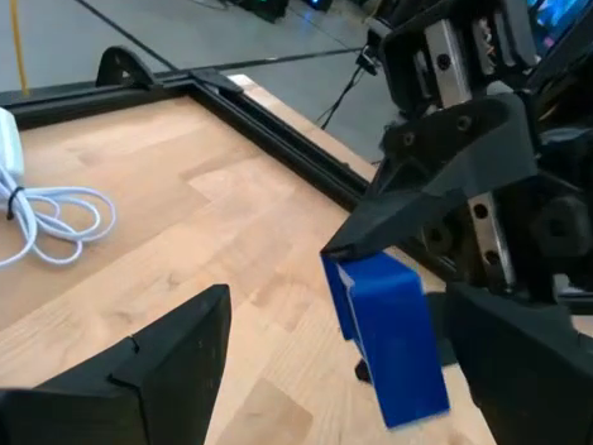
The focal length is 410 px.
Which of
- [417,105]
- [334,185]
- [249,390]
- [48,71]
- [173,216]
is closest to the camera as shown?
[417,105]

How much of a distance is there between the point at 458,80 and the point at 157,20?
3.672 meters

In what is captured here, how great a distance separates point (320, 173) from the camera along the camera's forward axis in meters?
0.545

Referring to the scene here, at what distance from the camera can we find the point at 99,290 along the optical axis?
0.289m

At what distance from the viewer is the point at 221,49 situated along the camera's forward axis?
136.37 inches

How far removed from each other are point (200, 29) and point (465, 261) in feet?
12.869

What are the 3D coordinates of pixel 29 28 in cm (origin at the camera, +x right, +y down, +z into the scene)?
(-148.7, -108.2, 227.4)

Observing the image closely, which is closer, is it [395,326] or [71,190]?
[395,326]

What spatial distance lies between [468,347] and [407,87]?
12.5 centimetres

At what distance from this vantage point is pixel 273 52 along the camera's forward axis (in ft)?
13.305

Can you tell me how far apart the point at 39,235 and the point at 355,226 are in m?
0.261

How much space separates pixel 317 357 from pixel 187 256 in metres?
0.138

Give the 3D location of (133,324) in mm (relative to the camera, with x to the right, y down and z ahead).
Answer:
(-112, 70, 281)

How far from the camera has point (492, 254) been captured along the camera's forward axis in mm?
166

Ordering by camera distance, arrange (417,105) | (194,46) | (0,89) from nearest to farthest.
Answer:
(417,105)
(0,89)
(194,46)

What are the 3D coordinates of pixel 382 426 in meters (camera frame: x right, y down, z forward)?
(0.066, 0.157, 0.312)

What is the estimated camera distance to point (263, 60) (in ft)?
12.225

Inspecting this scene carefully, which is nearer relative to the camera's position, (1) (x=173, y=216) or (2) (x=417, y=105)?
(2) (x=417, y=105)

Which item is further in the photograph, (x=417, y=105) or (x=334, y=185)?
(x=334, y=185)

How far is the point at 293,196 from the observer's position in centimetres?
50.1

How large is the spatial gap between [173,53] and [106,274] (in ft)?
9.895

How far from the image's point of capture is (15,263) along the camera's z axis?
0.274 metres

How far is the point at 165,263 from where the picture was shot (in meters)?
0.333
